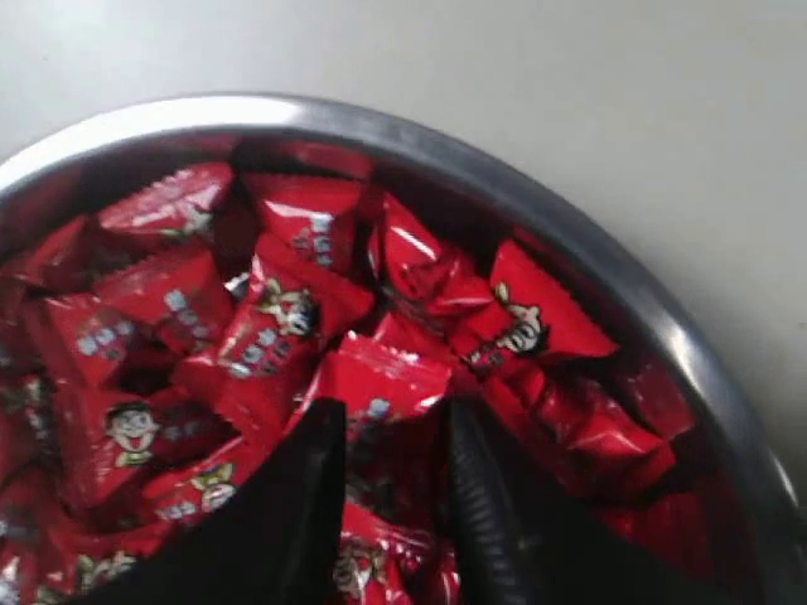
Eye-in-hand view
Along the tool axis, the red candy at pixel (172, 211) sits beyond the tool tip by 1.4 inches.
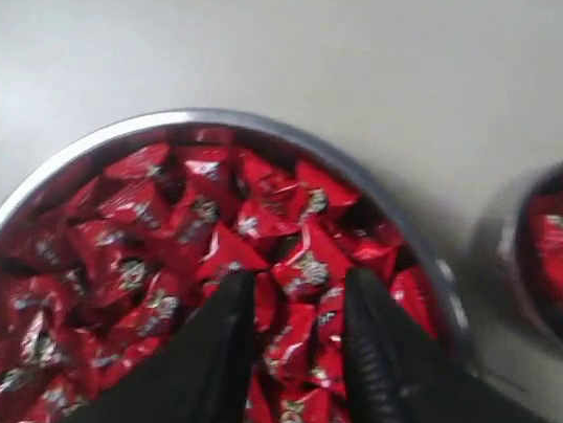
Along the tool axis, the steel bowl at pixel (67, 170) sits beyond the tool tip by 5.1 inches.
